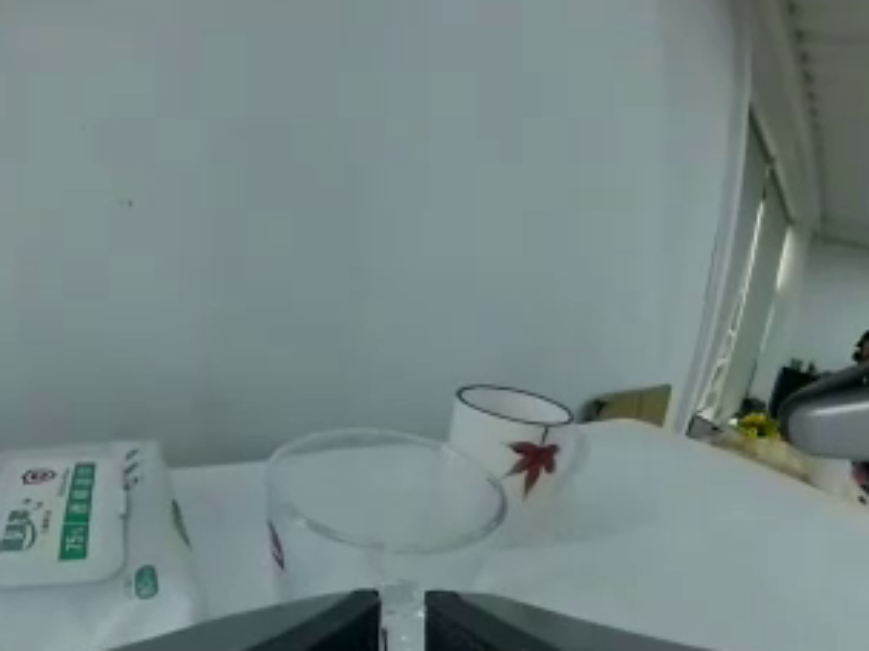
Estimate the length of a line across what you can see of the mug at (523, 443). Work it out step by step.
Physical span ≈ 8.7 cm
Edge pixels: (472, 385), (557, 482)
Apparent span = sqrt((557 - 472)^2 + (482 - 385)^2) = 129 px
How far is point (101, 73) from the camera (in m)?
0.279
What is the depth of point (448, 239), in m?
0.555
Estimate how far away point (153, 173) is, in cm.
33.4
